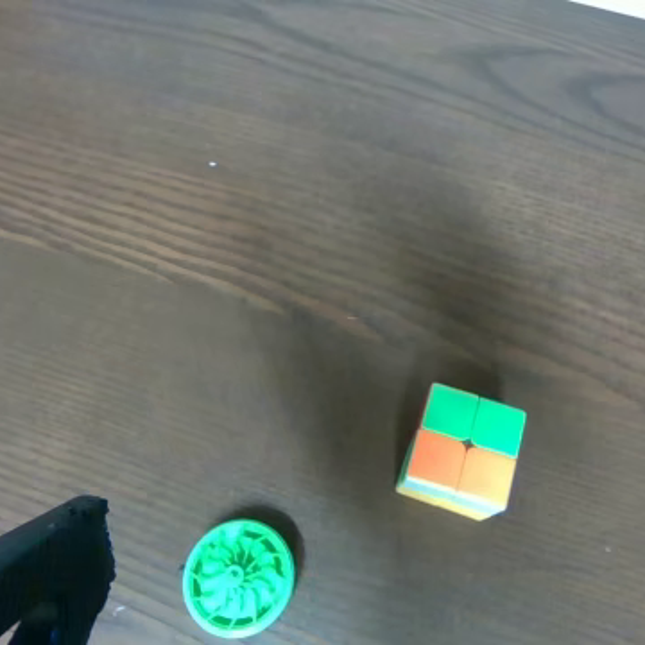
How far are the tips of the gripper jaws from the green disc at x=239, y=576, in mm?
My estimate: 207 mm.
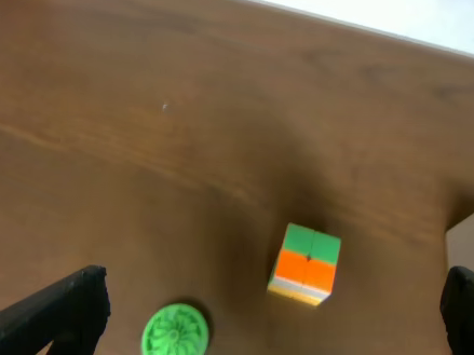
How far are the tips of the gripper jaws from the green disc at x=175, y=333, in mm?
My estimate: 223 mm.
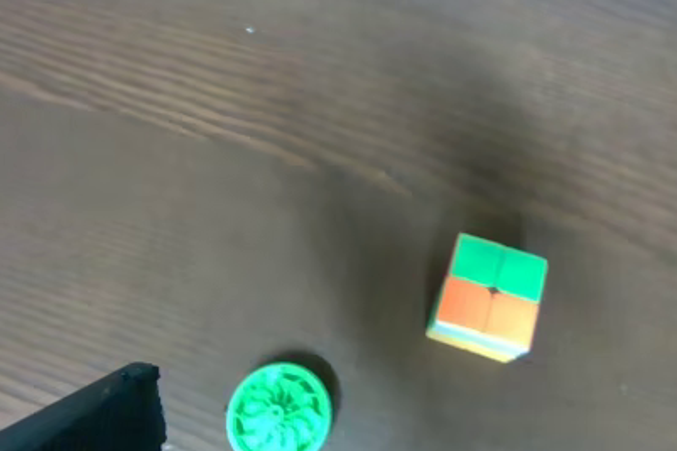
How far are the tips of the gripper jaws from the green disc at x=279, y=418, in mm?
My estimate: 205 mm.
